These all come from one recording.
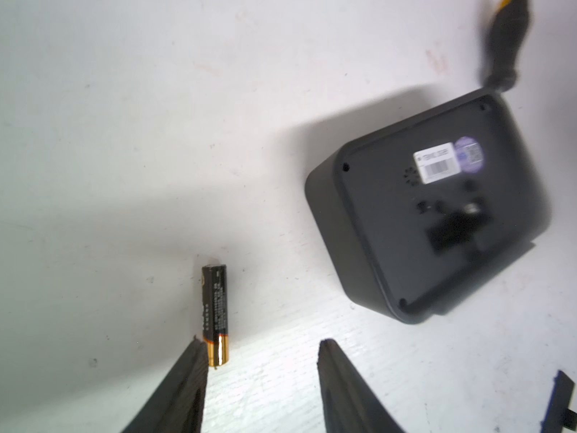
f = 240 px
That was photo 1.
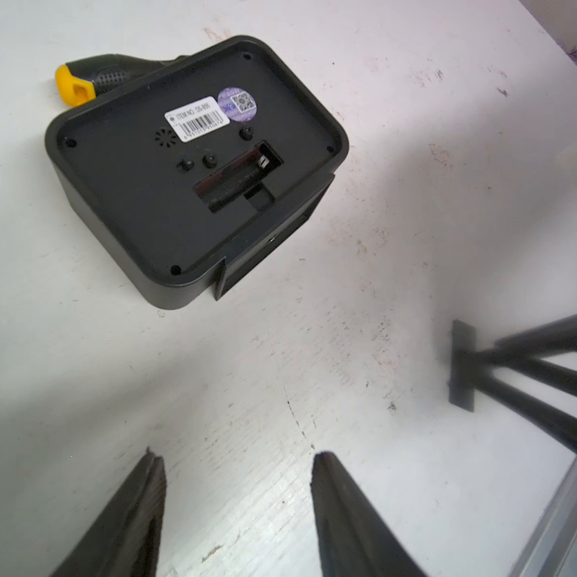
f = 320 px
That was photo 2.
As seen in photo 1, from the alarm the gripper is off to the left.
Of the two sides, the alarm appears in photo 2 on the left.
